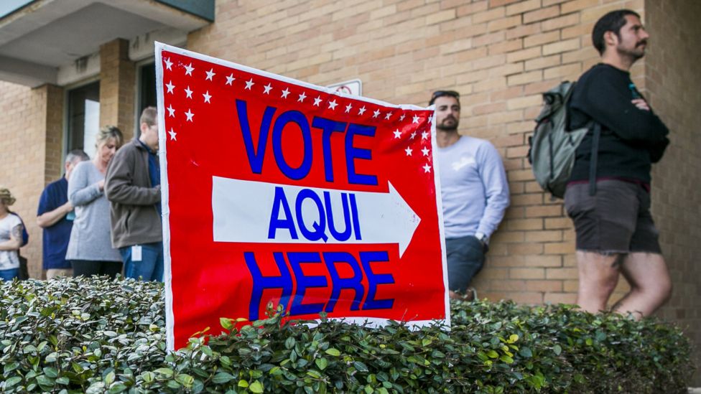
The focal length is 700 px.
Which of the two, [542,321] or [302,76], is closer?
[542,321]

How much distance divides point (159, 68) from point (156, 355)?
35.1 inches

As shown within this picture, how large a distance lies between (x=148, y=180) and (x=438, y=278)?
112 inches

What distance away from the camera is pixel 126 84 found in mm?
8977

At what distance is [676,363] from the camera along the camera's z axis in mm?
4012

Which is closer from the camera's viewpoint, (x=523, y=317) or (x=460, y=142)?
(x=523, y=317)

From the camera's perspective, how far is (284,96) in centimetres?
259

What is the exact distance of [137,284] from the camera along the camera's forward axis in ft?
12.1

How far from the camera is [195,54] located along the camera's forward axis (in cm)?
235

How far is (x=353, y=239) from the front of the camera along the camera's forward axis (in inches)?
106

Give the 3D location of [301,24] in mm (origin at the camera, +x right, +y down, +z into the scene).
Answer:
(-503, -1769, 7137)

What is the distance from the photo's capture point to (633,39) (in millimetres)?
4547

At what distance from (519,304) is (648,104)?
5.80ft

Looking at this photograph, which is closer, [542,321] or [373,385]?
[373,385]

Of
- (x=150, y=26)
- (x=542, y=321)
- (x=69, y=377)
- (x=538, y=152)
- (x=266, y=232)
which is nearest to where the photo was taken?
(x=69, y=377)

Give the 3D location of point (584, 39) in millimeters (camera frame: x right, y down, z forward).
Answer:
(1769, -1190, 5285)

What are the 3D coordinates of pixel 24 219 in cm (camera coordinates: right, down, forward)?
(-475, 33, 1020)

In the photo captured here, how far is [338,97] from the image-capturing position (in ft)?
9.07

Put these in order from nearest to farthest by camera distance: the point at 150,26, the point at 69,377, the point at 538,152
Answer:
the point at 69,377 → the point at 538,152 → the point at 150,26

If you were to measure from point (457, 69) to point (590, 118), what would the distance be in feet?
5.52

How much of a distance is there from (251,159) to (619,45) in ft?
10.3

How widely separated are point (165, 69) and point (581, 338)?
7.37 ft

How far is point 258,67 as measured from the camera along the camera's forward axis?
7.51 meters
